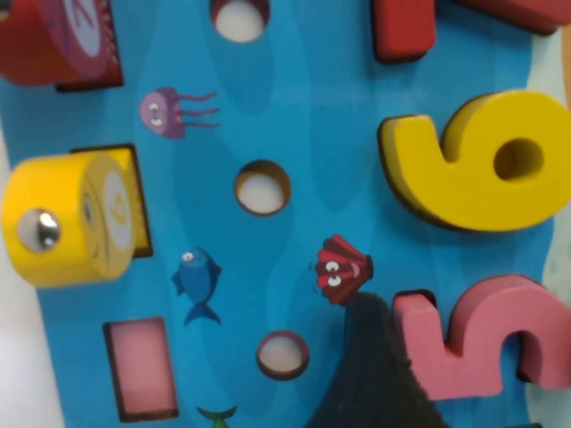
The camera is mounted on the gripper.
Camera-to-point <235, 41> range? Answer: Maybe 0.113 meters.
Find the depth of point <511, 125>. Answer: It's about 0.109 meters away.
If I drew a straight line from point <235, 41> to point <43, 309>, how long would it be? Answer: It comes to 0.073 meters.
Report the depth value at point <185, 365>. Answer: Its depth is about 0.125 meters.
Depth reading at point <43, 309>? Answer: 0.122 meters.
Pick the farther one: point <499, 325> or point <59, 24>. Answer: Point <499, 325>, I'd say.
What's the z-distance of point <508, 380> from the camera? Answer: Close to 0.127 meters.
